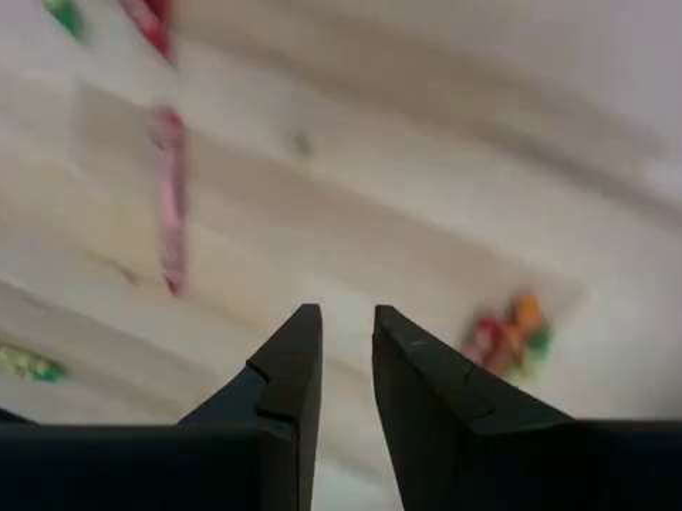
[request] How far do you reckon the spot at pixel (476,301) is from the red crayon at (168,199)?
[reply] Roughly 13.7 cm.
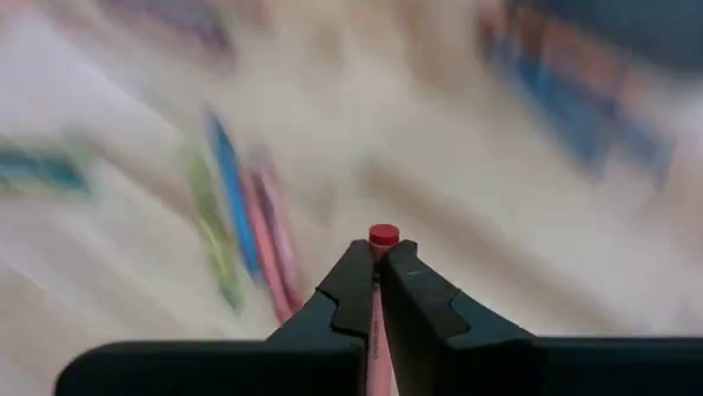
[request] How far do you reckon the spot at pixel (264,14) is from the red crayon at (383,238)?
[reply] Roughly 16.8 cm.
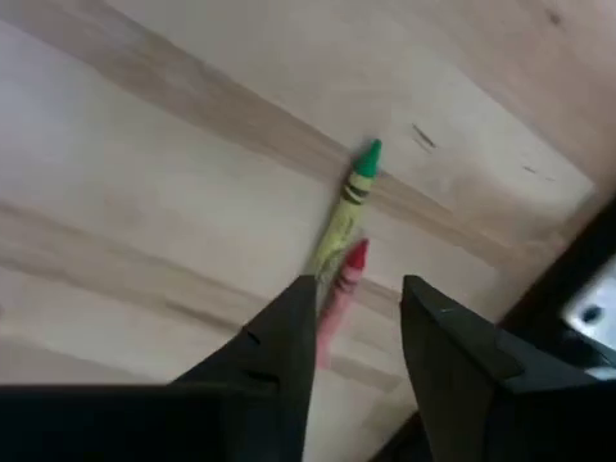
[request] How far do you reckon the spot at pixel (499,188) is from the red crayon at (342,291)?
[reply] Roughly 7.9 cm.
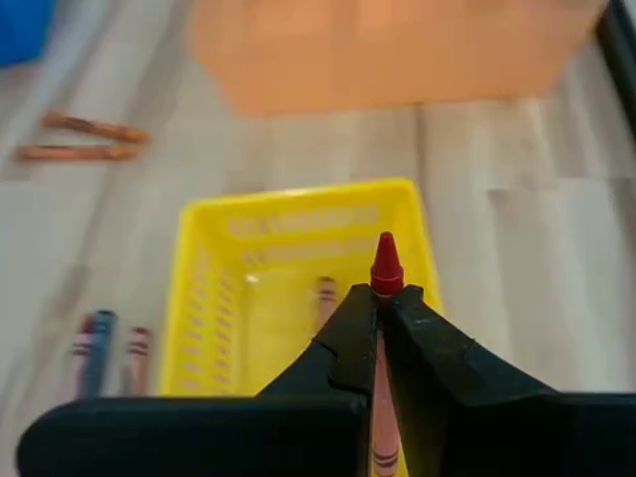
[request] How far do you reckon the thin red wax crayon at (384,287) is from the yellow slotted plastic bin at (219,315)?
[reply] Roughly 13.8 cm.
